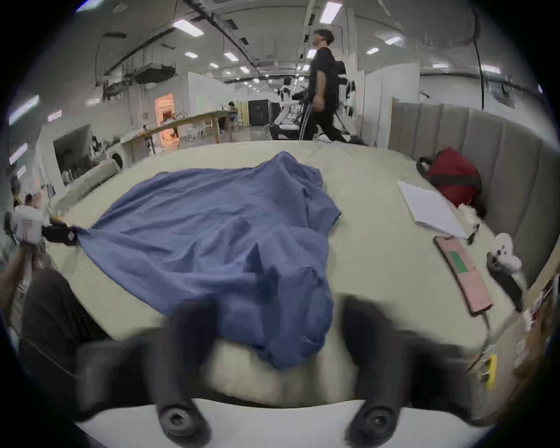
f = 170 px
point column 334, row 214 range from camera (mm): 262
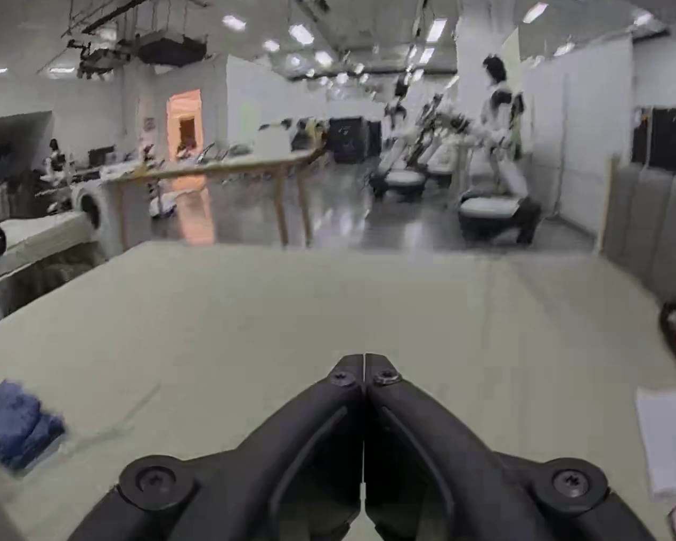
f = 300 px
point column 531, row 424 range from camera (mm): 372
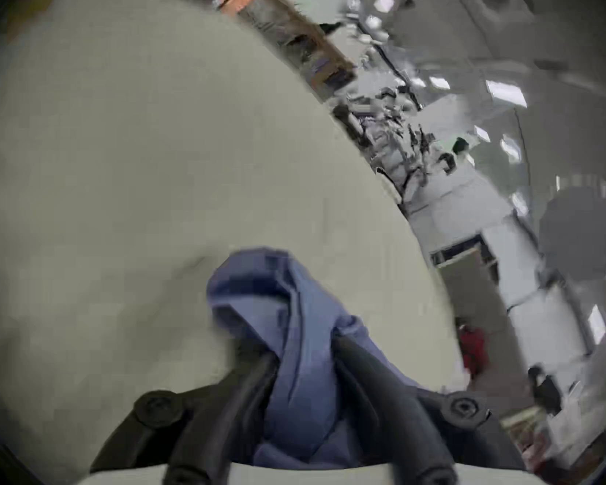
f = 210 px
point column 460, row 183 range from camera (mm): 2815
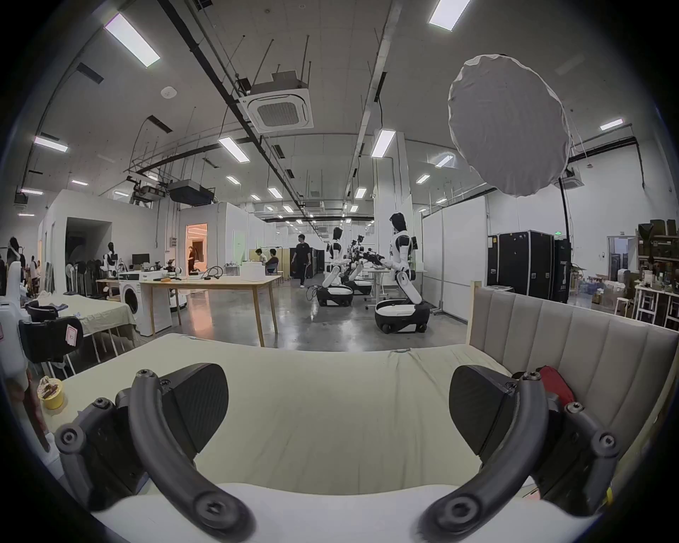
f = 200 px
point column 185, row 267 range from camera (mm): 6262
